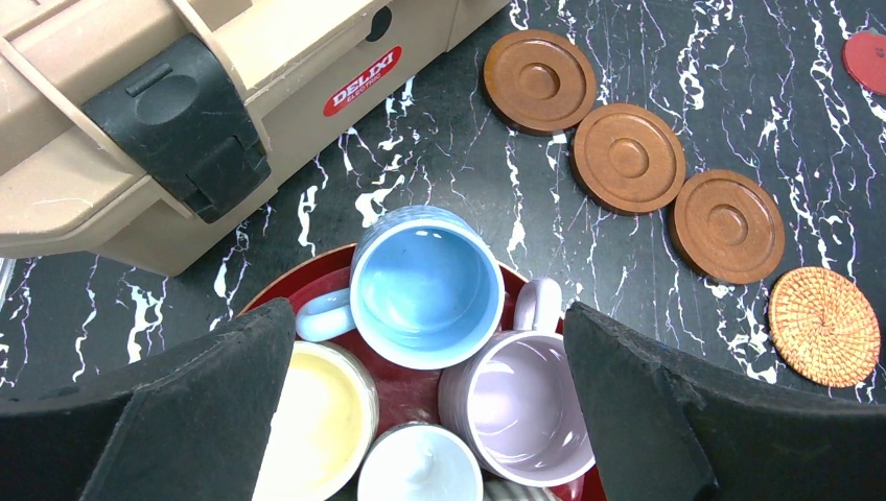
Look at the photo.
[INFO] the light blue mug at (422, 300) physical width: 9 centimeters
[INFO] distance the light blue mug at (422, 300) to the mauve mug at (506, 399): 10 centimeters
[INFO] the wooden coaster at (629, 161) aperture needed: 11 centimeters
